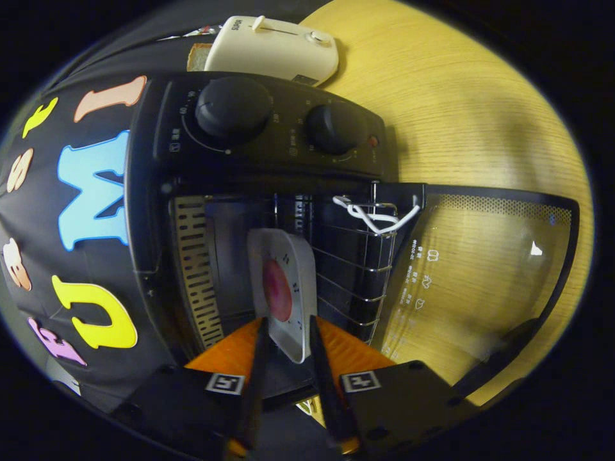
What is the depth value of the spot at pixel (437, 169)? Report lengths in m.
Somewhere near 0.121m.
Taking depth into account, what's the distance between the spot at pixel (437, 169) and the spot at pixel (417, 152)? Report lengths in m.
Just about 0.024m.
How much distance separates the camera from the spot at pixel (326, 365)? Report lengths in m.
Somewhere near 0.074m.
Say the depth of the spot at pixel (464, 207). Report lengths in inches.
Depth: 4.2in.
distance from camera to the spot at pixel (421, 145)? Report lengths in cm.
That's 12.8cm.
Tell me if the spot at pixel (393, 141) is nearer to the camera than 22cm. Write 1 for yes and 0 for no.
1
